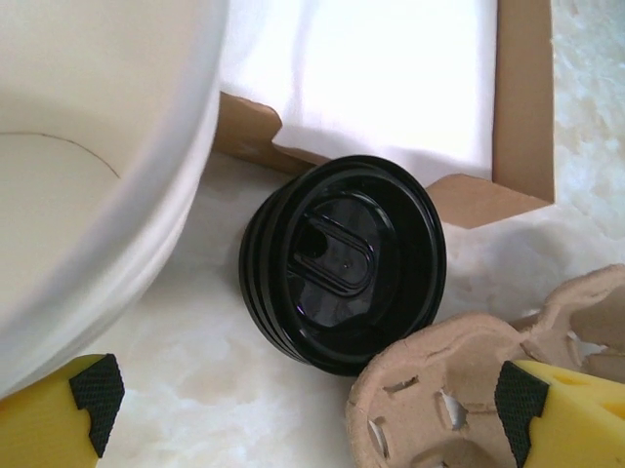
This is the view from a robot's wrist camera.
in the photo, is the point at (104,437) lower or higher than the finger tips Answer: lower
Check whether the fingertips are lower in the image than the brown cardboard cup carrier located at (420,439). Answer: no
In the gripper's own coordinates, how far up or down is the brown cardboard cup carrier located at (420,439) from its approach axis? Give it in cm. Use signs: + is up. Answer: -10.9
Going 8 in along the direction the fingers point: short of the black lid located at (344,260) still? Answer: no
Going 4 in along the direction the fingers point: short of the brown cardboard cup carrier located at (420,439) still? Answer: no
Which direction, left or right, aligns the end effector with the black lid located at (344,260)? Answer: right
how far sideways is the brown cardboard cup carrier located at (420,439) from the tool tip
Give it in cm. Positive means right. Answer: 5.8
